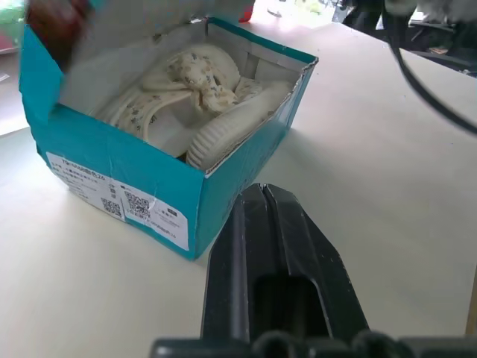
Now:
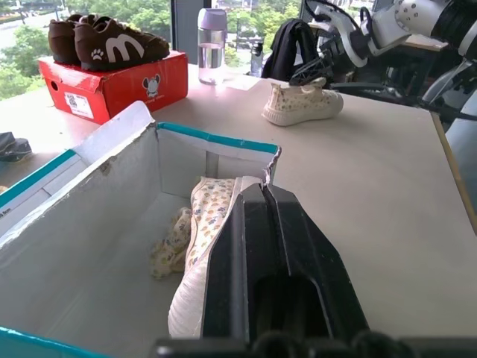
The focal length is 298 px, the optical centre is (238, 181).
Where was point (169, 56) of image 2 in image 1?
out of view
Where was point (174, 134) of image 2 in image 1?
[223, 30]
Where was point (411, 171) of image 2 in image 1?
[458, 133]
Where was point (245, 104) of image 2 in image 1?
[306, 39]
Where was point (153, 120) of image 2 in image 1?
[206, 13]
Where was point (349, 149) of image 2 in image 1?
[398, 100]
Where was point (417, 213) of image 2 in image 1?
[444, 167]
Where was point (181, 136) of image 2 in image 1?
[228, 34]
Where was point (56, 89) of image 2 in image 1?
out of view
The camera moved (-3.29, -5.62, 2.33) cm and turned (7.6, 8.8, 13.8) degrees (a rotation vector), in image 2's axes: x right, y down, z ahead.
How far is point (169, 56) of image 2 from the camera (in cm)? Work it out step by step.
Same point in image 1: out of view, so can't triangulate
Estimated depth ≈ 52.7 cm
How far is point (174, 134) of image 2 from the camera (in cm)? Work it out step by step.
Same point in image 1: (223, 30)
Lens distortion: small
With the camera's turn undone = (223, 30) rotated by (-7.6, -8.8, -13.8) degrees = (149, 86)
Shift in y = 86 - 134 = -48 px
Pixels from centre = 86 - 181 = -95 px
Depth = (focal length * move down - pixels from centre * move ahead) / shift = (298 * (-5.62) - (-95) * 2.33) / (-48) = (-1674.76 - (-221.35)) / (-48) = -1453.41 / (-48) = 30.3 cm
